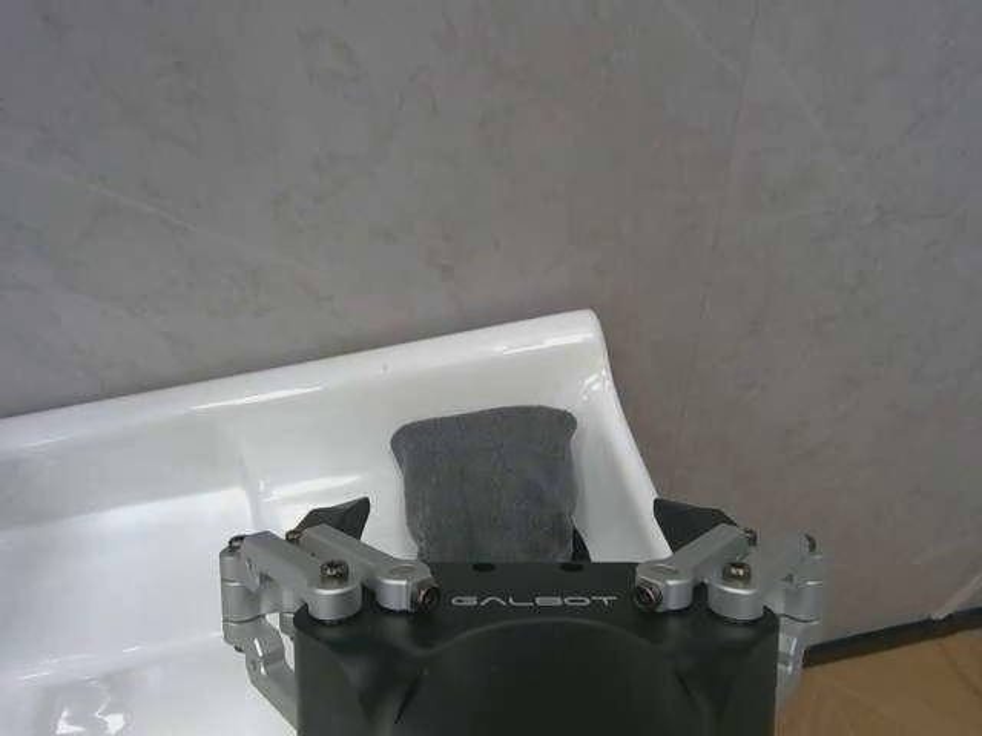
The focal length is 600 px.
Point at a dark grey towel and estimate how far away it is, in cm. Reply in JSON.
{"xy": [485, 474], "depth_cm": 29.1}
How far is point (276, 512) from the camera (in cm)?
34.2
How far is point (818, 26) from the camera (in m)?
0.262
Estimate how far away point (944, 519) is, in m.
0.674
